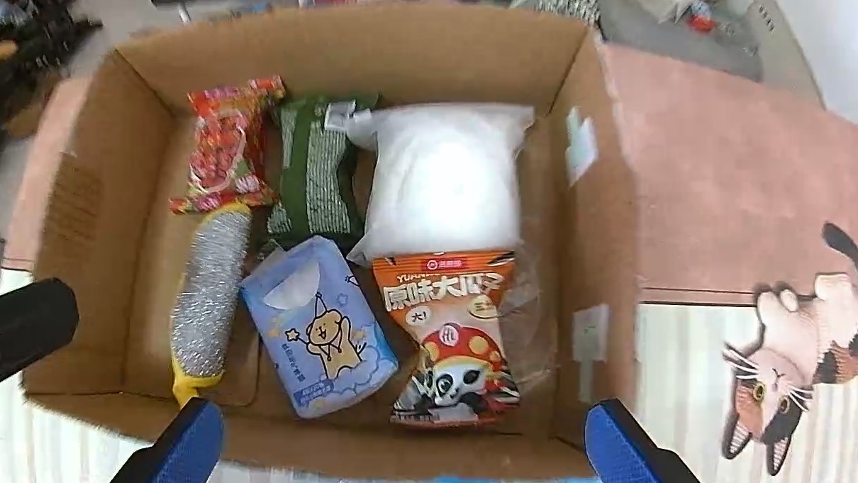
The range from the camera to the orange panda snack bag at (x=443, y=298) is 22.8 cm.
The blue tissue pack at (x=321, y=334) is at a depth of 22.3 cm.
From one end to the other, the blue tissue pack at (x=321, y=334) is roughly 8.9 cm.
